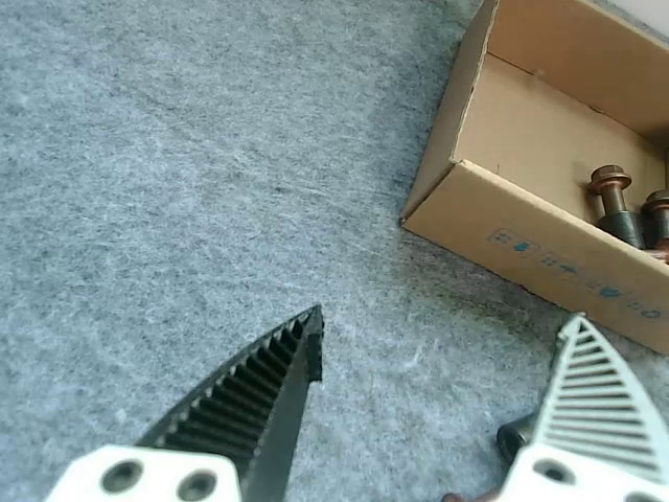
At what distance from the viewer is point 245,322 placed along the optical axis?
0.18 metres

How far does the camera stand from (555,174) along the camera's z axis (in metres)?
0.26

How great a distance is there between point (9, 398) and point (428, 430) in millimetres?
142

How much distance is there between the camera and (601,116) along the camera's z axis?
29.2cm

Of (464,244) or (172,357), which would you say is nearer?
(172,357)

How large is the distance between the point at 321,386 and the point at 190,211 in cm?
8.5

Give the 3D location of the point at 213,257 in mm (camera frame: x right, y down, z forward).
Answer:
(-47, 3, 183)

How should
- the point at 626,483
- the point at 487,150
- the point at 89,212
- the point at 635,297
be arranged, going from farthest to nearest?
the point at 487,150 > the point at 635,297 > the point at 89,212 > the point at 626,483

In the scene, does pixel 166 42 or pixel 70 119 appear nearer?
pixel 70 119

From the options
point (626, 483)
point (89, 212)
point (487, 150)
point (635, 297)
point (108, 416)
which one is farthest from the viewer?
point (487, 150)

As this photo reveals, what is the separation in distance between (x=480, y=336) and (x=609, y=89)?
17.7 centimetres

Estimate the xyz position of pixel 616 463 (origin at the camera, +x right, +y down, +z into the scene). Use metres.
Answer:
(0.046, 0.035, 0.078)

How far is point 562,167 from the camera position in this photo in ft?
0.86

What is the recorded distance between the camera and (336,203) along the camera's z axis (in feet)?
0.69

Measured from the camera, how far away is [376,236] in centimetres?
21.0

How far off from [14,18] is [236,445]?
0.698 feet

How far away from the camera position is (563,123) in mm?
279

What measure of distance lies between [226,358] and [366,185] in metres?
0.10

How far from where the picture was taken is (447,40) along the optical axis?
11.13 inches

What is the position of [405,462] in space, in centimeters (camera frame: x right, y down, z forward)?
(2.6, 7.8, 17.3)

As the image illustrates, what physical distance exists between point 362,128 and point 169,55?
95mm

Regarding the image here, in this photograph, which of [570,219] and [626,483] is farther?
[570,219]

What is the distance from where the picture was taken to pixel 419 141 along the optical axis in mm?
242
